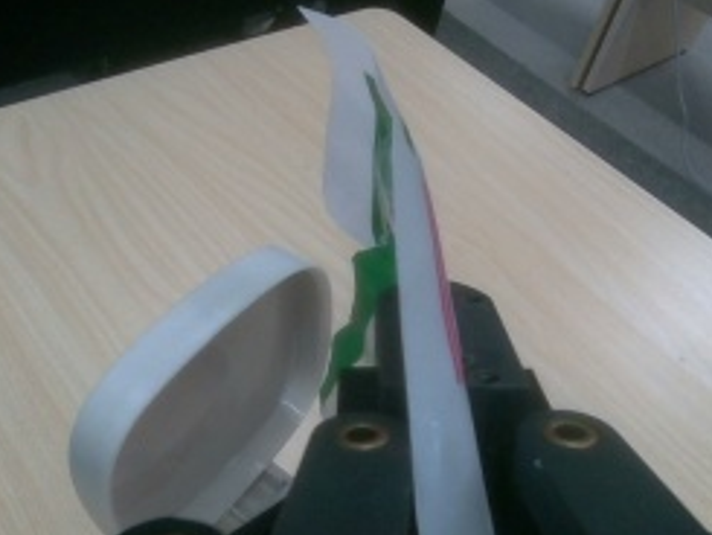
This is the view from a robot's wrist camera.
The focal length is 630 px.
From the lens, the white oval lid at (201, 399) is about 0.143m away.
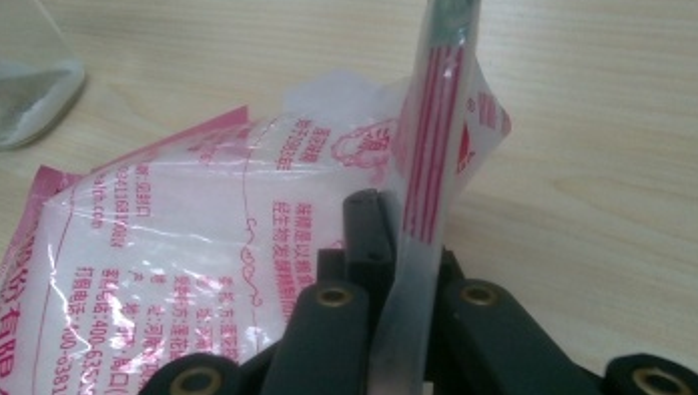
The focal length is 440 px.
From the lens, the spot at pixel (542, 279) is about 0.143m away.
